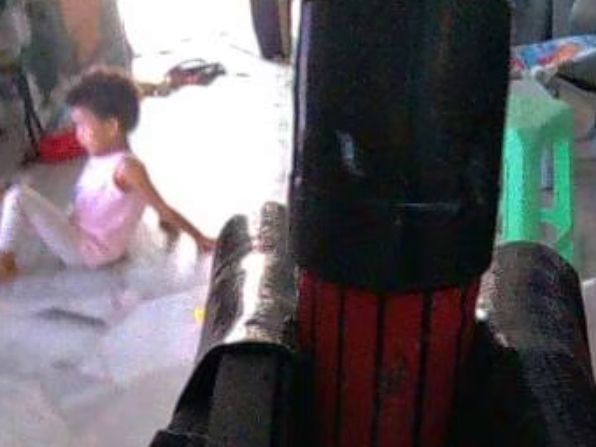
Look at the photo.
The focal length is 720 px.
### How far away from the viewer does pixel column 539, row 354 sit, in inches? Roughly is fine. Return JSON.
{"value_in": 3}

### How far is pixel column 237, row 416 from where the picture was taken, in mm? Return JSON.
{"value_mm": 68}

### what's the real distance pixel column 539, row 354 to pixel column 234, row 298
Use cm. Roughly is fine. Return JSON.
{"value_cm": 3}

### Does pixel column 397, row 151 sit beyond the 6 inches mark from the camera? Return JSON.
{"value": false}

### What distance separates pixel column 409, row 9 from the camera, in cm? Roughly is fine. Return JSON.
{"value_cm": 6}

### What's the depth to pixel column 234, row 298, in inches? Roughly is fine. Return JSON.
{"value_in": 3}

